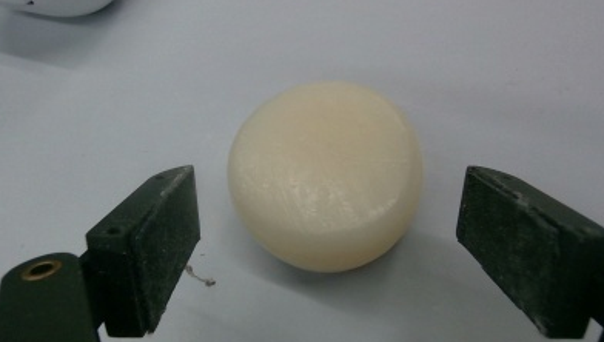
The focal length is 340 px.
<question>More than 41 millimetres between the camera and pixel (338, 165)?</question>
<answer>Yes.</answer>
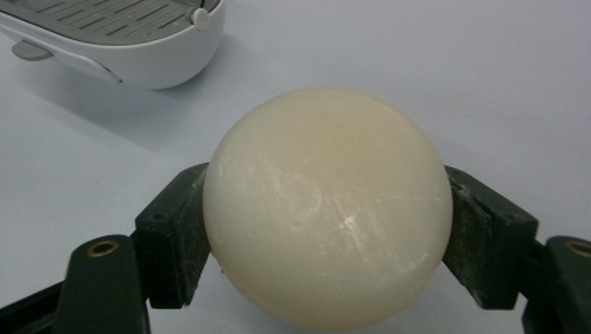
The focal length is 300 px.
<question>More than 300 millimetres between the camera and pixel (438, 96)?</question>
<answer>No.</answer>
